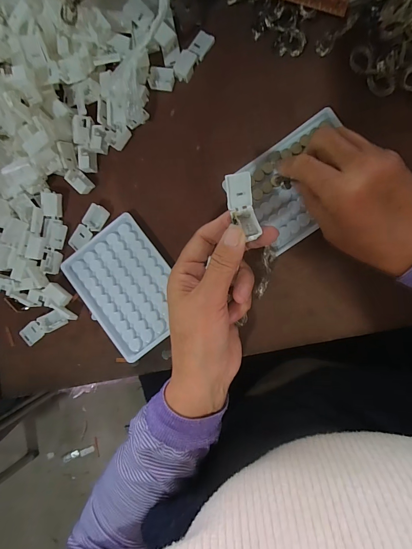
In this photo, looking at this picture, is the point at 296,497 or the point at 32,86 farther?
the point at 32,86

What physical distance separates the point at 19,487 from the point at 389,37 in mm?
1944

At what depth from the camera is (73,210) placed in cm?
33.0

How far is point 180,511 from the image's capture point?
0.244 metres

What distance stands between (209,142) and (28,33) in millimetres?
207

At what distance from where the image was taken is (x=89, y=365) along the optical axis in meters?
0.327

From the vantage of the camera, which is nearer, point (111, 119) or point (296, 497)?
point (296, 497)

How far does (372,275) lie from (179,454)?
23.9 centimetres

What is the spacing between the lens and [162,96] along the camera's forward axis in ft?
1.072

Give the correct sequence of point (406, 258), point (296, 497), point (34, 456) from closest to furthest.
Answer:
point (296, 497) < point (406, 258) < point (34, 456)

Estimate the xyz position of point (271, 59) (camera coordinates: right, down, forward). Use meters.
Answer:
(0.069, -0.226, 0.313)

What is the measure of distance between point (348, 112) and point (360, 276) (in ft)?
0.547

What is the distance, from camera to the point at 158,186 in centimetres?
32.3

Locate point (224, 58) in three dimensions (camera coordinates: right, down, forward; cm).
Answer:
(2.0, -23.2, 32.0)

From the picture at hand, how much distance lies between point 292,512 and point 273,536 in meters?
0.018

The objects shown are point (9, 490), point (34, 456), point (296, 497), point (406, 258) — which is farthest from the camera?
point (9, 490)

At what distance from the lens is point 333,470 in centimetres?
21.6

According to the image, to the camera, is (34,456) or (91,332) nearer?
(91,332)

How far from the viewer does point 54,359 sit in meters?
0.330

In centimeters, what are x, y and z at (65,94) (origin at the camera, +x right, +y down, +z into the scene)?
(-16.0, -20.5, 34.0)

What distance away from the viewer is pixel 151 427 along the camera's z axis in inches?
9.80

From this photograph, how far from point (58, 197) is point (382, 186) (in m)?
0.311

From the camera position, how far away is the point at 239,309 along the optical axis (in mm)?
258
